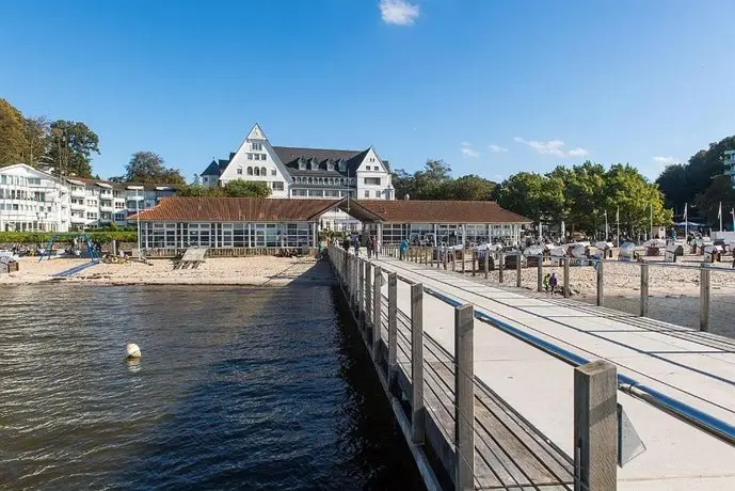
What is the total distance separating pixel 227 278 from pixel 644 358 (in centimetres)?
3139

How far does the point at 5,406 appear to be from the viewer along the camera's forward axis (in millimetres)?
9727

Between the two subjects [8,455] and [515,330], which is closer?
[515,330]

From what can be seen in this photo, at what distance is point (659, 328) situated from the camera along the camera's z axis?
870 centimetres

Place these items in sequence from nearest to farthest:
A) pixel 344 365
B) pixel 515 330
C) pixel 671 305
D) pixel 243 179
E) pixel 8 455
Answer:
pixel 515 330, pixel 8 455, pixel 344 365, pixel 671 305, pixel 243 179

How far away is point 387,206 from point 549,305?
39538 millimetres

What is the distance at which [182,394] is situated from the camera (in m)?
10.3

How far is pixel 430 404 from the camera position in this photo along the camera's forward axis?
5332 mm

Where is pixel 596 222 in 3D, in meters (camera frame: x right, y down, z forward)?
(24.85, -2.48, 62.81)

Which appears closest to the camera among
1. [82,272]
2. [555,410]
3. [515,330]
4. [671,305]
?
[515,330]

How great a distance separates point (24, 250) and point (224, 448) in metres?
55.2

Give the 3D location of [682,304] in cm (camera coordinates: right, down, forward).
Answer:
(891, 168, 1642)

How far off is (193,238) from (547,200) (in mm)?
38822

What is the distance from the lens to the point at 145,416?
357 inches

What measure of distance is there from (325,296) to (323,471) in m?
19.3

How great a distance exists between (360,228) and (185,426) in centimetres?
5794

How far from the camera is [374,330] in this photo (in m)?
9.00

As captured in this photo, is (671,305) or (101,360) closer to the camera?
(101,360)

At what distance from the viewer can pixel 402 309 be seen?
10750mm

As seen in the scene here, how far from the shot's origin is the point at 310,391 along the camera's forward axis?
1052cm

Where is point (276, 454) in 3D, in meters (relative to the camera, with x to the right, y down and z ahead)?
(-1.20, 2.75, 7.64)

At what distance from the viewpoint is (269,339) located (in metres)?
15.7

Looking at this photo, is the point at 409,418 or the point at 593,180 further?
the point at 593,180
